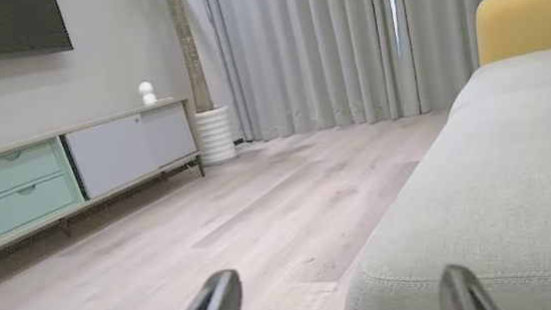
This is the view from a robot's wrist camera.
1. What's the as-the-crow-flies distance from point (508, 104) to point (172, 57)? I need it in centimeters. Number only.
286
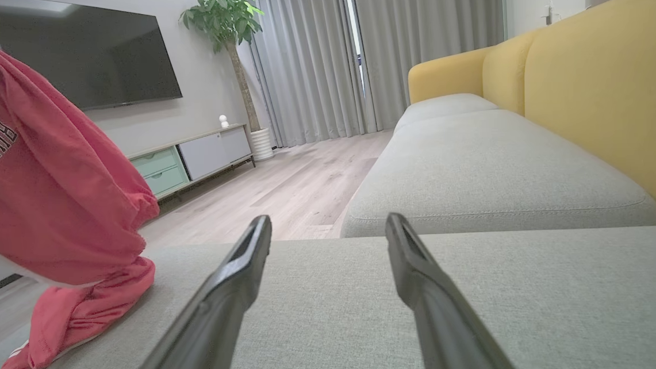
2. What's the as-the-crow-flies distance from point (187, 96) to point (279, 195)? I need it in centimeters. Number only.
164
